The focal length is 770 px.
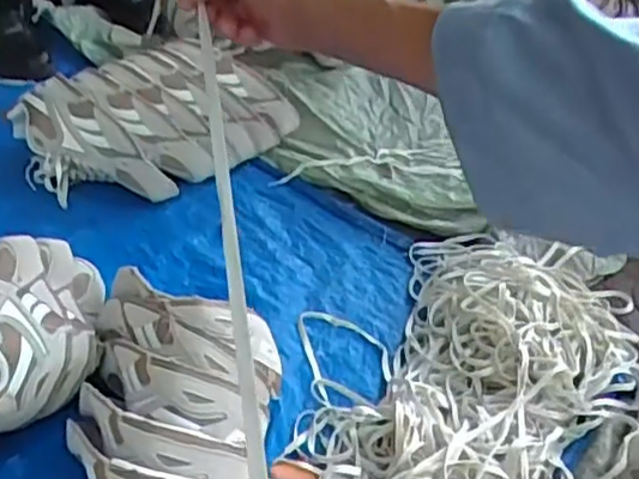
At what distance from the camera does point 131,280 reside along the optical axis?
89.3 cm

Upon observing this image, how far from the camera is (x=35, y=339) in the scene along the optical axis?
2.570 feet

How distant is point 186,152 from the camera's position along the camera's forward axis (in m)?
1.162

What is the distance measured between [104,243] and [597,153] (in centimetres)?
84.7

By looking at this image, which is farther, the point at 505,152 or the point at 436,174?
the point at 436,174

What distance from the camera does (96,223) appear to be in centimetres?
111.8

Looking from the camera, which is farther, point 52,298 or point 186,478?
point 52,298

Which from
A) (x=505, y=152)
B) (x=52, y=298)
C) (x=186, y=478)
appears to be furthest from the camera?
(x=52, y=298)

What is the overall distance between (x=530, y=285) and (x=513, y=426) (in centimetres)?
22.1

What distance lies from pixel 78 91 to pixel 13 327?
18.09 inches

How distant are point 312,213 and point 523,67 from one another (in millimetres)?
856

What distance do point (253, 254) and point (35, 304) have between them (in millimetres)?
362

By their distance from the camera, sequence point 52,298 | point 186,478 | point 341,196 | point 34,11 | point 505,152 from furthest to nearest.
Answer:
point 34,11
point 341,196
point 52,298
point 186,478
point 505,152

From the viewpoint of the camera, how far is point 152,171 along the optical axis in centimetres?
113.5

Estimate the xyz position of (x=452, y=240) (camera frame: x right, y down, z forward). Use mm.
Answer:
(207, 1, 1197)

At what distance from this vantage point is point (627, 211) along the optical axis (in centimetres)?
39.3

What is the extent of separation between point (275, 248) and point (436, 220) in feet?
0.886

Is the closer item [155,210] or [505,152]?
[505,152]

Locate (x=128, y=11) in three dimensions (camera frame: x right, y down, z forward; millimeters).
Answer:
(-367, -440, 1479)

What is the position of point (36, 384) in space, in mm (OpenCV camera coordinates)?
(-284, 146, 770)

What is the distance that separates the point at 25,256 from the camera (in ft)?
2.918

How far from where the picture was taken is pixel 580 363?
955 millimetres

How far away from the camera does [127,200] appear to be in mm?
1149
